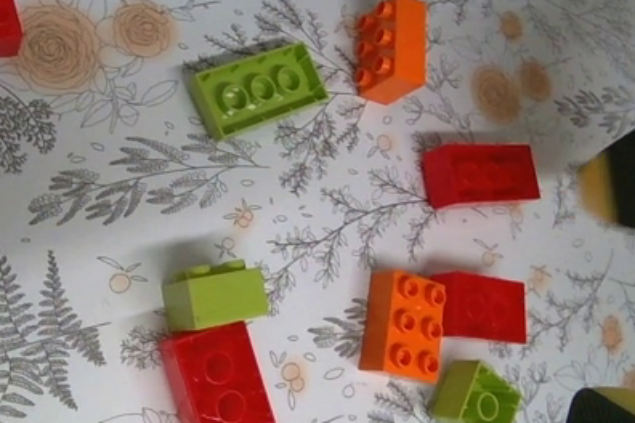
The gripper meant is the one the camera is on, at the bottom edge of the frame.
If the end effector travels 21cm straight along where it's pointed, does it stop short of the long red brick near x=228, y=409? no
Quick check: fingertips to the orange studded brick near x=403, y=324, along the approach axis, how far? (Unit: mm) ~162mm
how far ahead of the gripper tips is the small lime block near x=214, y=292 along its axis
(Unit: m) ~0.129m
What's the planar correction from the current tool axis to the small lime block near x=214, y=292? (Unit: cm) left 1.5cm, then down 6.7cm
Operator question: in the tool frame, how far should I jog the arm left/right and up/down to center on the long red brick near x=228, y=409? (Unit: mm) left 10mm, then down 109mm
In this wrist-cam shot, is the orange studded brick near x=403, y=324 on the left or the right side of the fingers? right
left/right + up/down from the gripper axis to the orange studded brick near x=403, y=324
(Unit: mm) right 69mm, then down 108mm
